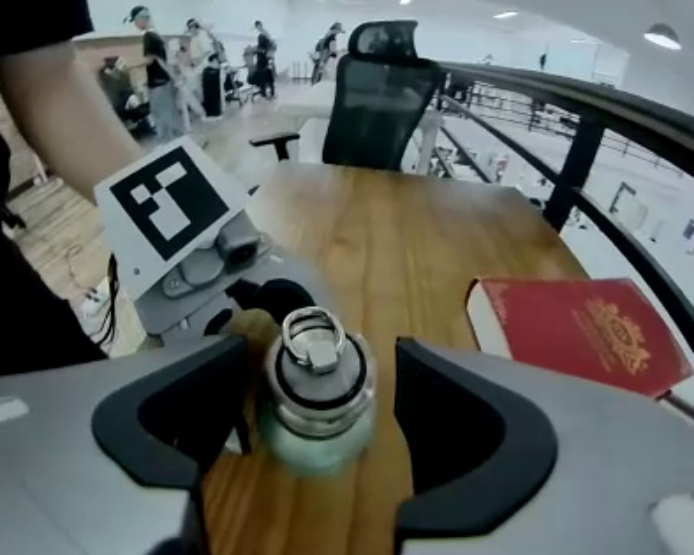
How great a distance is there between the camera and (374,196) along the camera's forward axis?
487 mm

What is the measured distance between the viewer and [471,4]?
2457mm

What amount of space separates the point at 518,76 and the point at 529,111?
427.3cm

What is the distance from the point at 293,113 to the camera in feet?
3.527

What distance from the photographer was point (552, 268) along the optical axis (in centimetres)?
37.7

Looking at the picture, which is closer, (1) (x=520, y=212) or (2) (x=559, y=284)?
(2) (x=559, y=284)

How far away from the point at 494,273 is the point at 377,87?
877mm

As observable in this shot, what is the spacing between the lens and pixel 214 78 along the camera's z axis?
281.1 centimetres

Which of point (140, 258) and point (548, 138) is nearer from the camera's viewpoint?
point (140, 258)

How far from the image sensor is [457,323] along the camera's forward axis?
0.302 metres

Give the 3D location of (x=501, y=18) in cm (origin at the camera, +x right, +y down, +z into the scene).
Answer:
(250.5, -367.9, 252.8)

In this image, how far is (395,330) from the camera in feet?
0.952

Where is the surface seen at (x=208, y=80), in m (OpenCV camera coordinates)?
(-1.994, -2.771, 2.815)

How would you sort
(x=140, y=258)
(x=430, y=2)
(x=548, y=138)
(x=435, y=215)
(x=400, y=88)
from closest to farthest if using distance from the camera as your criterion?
(x=140, y=258)
(x=435, y=215)
(x=400, y=88)
(x=430, y=2)
(x=548, y=138)

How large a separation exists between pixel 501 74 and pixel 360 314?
3.059ft

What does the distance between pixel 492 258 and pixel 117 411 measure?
0.437 m

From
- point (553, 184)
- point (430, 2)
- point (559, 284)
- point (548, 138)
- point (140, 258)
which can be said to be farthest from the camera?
point (548, 138)

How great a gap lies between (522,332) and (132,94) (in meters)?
4.404

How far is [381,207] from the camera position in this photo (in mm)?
464

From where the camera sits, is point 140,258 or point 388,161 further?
point 388,161

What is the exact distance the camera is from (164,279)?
5.37 inches

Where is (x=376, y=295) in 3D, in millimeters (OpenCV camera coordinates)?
(35, 21, 322)
